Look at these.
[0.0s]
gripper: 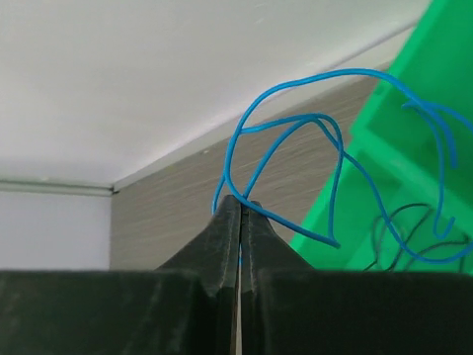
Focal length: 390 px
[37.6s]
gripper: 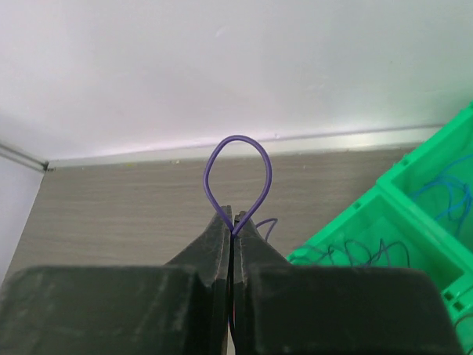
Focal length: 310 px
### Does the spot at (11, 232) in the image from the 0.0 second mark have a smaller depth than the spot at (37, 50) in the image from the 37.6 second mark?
no

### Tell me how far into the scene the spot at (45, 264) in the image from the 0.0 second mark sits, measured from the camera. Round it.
approx. 88 cm

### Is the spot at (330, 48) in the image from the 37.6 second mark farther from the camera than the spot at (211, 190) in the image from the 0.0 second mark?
no

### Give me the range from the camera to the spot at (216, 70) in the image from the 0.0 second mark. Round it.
approx. 41 cm

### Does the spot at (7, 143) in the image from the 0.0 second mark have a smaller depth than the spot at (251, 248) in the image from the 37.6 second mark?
no

